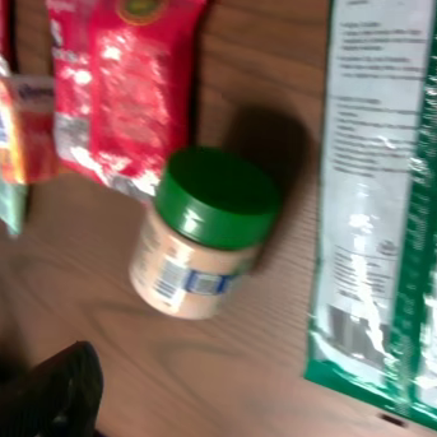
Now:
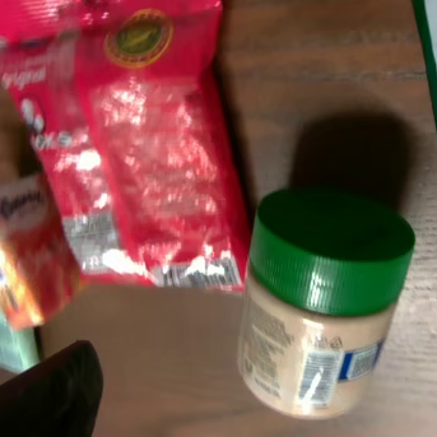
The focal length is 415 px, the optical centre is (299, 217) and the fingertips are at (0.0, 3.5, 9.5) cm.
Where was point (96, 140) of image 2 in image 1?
[92, 65]
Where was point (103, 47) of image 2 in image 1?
[115, 3]
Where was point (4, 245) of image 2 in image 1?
[15, 119]
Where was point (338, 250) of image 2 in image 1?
[209, 197]
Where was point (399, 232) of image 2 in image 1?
[265, 201]
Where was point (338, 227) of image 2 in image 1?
[221, 184]
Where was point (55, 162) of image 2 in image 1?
[62, 70]
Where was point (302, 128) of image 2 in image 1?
[239, 108]
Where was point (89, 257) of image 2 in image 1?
[65, 147]
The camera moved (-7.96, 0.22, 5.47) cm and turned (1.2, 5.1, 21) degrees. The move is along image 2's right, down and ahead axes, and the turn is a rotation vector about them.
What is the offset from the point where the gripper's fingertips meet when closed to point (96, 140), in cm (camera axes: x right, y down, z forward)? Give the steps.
In image 1: (92, 65)
Lens distortion: small
Without the rotation = (92, 65) rotated by (-1.2, -5.1, -21) degrees = (3, 162)
Shift in x = 3 − 96 = -93 px
Pixels from centre = 3 − 299 = -296 px
Depth = (focal length × move right − pixels from centre × move ahead) ÷ shift = (415 × (-7.96) − (-296) × 5.47) ÷ (-93) = (-3303.4 − (-1619.12)) ÷ (-93) = -1684.28 ÷ (-93) = 18.1 cm
Right of the camera = (x − centre x) × depth ÷ focal length = (96 − 299) × 18.1 ÷ 415 = -8.9 cm
Down from the camera = (y − centre y) × depth ÷ focal length = (140 − 217) × 18.1 ÷ 415 = -3.4 cm
Offset = (right, down, depth) − fingertips = (-8.9, -3.4, 18.1) − (0.0, 3.5, 9.5) = (-8.9, -6.9, 8.6) cm
Would the fingertips close on that exact spot? no
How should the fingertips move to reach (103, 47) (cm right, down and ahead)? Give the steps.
In image 1: (115, 3)
Lens distortion: small
Without the rotation = (115, 3) rotated by (-1.2, -5.1, -21) degrees = (4, 93)
Shift in x = 4 − 103 = -99 px
Pixels from centre = 4 − 299 = -295 px
Depth = (focal length × move right − pixels from centre × move ahead) ÷ shift = (415 × (-7.96) − (-295) × 5.47) ÷ (-99) = (-3303.4 − (-1613.65)) ÷ (-99) = -1689.75 ÷ (-99) = 17.1 cm
Right of the camera = (x − centre x) × depth ÷ focal length = (103 − 299) × 17.1 ÷ 415 = -8.1 cm
Down from the camera = (y − centre y) × depth ÷ focal length = (47 − 217) × 17.1 ÷ 415 = -7.0 cm
Offset = (right, down, depth) − fingertips = (-8.1, -7.0, 17.1) − (0.0, 3.5, 9.5) = (-8.1, -10.5, 7.6) cm
Would the fingertips close on that exact spot? no
